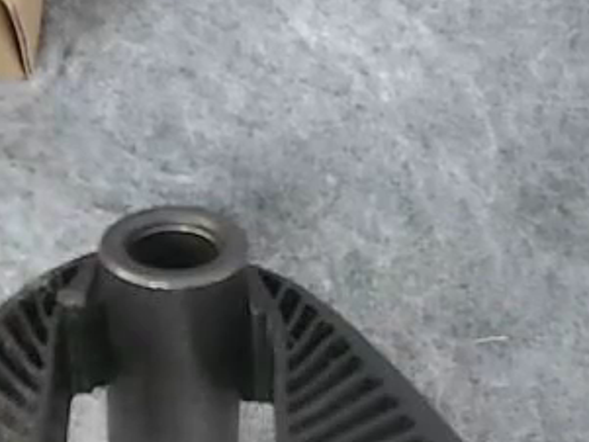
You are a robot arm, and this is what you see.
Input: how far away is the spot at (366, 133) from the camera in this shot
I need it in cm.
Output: Approximately 16.3 centimetres.
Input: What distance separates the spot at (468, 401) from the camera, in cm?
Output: Maybe 15.6 centimetres.
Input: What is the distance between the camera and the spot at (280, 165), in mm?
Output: About 159 millimetres from the camera.
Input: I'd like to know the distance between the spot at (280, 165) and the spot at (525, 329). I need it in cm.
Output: I'd say 5.1 centimetres.
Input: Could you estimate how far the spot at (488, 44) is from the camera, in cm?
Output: Depth: 17.0 centimetres.
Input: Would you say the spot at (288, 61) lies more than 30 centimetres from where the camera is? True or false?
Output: false
